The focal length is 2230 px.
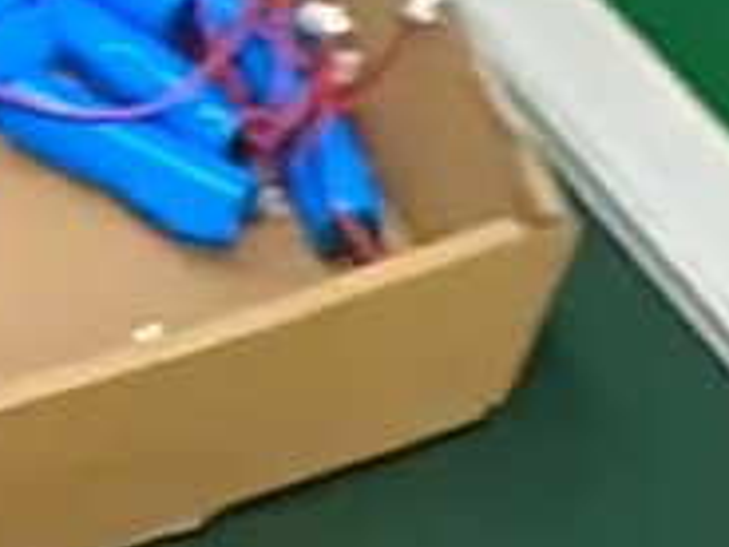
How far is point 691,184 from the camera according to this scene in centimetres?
55.1

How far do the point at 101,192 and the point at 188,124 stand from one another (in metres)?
0.026

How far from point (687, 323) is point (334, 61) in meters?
0.103

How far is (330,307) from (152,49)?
14.0 centimetres

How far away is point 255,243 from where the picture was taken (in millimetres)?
521

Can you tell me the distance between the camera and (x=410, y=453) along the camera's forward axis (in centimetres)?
48.9

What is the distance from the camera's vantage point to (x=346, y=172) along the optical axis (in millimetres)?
514

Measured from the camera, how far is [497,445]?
0.493 meters

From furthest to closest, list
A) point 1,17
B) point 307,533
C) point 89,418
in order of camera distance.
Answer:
point 1,17 > point 307,533 > point 89,418

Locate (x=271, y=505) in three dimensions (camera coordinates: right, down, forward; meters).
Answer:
(-0.020, 0.050, 0.485)

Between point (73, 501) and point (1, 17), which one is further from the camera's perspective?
point (1, 17)

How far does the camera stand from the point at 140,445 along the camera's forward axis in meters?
0.428

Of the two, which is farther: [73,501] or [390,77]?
[390,77]

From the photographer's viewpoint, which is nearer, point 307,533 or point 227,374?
point 227,374

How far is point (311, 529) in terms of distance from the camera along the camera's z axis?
48.3 cm

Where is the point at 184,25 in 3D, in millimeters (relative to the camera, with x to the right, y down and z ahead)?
(-44, -61, 547)

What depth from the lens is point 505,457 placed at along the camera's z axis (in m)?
0.492

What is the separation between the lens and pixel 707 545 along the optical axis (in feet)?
1.590

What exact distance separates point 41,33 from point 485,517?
0.165 m

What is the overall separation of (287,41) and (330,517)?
0.122m

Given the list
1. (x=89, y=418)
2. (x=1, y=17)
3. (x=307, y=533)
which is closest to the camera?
(x=89, y=418)

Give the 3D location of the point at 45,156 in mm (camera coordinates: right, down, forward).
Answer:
(-75, -28, 525)

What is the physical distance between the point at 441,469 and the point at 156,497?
7.3 centimetres
